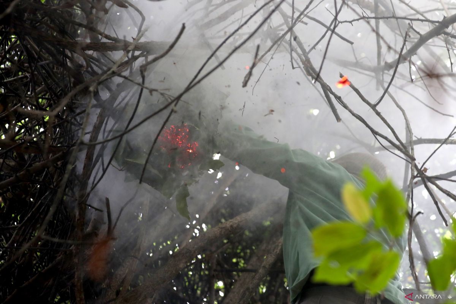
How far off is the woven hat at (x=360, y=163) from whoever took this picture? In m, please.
The woven hat at (x=360, y=163) sits about 2.04 meters away.
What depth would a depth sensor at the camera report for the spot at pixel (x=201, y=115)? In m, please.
Roughly 1.67 meters from the viewpoint.
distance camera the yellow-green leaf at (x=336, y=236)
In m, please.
Somewhere near 0.69 meters.
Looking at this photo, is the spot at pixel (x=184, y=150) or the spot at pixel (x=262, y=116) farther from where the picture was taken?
the spot at pixel (x=262, y=116)
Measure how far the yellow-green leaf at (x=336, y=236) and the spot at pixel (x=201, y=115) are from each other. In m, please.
~1.03 meters
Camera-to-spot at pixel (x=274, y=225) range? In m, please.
Close to 2.20 meters.
